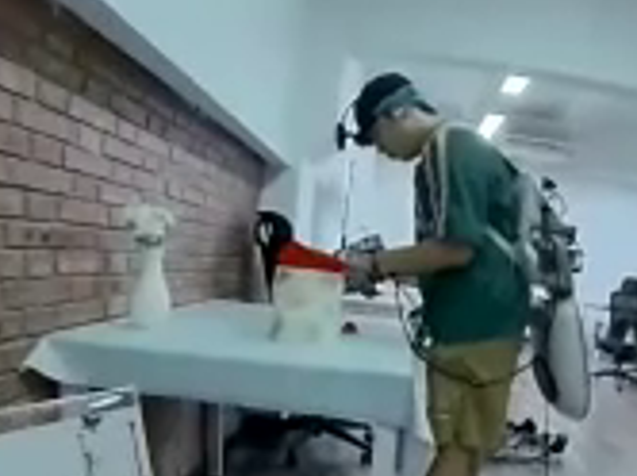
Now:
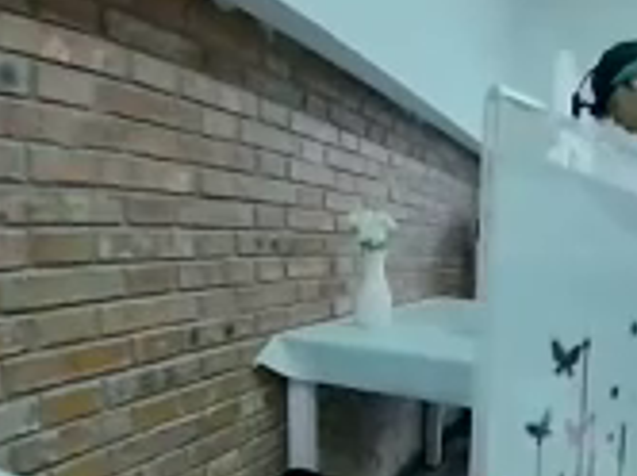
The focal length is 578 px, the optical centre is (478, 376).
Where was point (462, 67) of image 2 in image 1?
[254, 65]
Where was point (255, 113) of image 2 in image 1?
[33, 94]
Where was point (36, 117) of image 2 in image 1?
out of view
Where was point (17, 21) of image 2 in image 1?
out of view
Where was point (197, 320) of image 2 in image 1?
out of view
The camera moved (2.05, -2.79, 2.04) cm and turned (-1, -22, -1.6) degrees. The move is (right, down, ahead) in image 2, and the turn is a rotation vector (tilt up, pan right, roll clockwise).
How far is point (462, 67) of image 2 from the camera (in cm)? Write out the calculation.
In image 1: (254, 65)
Lens distortion: too large to triangulate
Estimated depth ≈ 199.4 cm
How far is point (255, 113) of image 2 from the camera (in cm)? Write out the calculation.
In image 1: (33, 94)
Lens distortion: too large to triangulate
Estimated depth ≈ 112.2 cm
